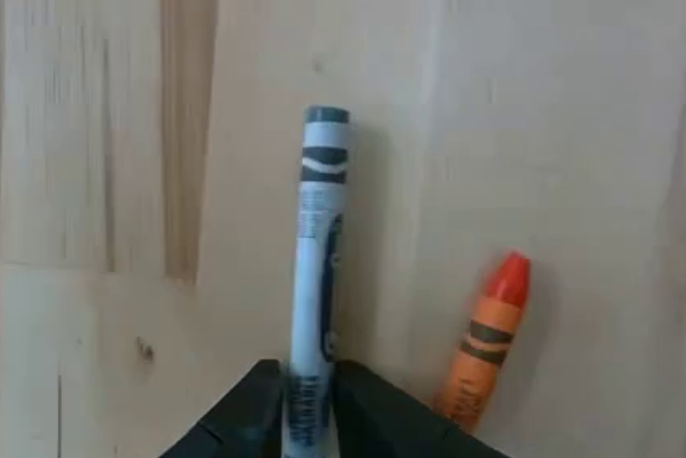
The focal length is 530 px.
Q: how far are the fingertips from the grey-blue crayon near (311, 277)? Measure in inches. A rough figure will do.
1 in
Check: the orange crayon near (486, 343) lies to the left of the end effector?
no
